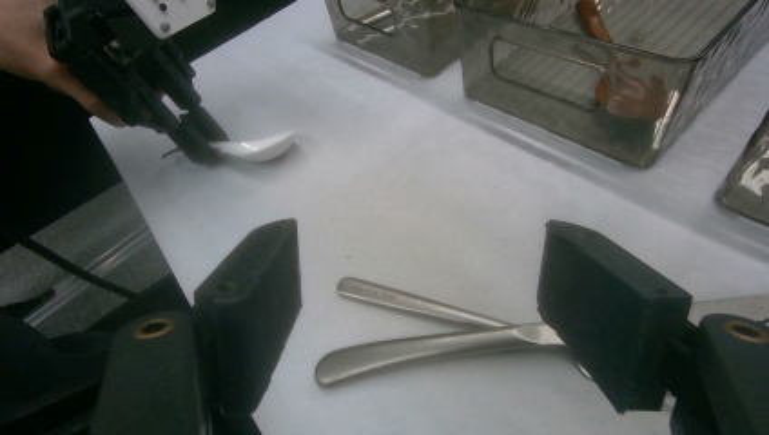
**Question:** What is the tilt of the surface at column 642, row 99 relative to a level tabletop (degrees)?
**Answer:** 89°.

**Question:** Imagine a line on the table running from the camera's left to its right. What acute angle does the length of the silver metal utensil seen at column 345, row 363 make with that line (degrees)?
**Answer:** 5°.

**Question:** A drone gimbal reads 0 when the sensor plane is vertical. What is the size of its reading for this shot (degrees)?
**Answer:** 51°.

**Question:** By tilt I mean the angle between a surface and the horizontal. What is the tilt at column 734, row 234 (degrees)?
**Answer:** 0°.

